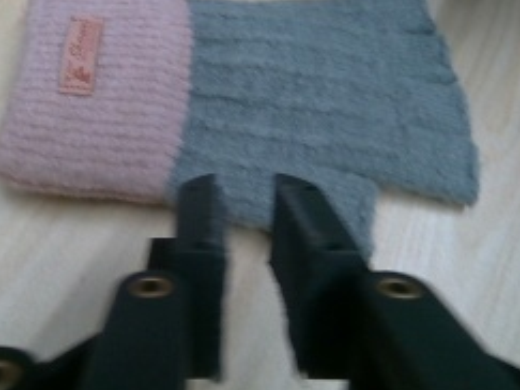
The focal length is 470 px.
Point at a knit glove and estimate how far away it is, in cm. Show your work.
Pixel: (176, 88)
Edge pixels: (5, 117), (467, 123)
Apparent size = sqrt((467 - 5)^2 + (123 - 117)^2) = 462 px
Physical size: about 15.4 cm
Depth = focal length * physical size / apparent size = 470 * 15.4 / 462 = 15.7 cm
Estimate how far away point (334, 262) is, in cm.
7.6
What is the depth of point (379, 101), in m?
0.160
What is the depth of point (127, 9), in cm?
15.7
